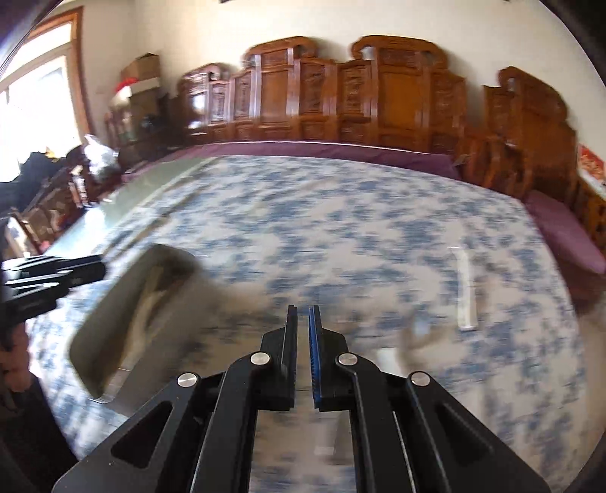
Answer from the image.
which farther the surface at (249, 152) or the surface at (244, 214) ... the surface at (249, 152)
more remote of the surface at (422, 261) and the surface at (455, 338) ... the surface at (422, 261)
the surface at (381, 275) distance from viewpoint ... 282 mm
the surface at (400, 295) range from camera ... 256 mm
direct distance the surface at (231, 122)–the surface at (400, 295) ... 1564 mm
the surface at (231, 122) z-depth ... 1348 mm
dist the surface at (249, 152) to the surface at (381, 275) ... 1071 mm
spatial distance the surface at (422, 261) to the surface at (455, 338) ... 121 mm
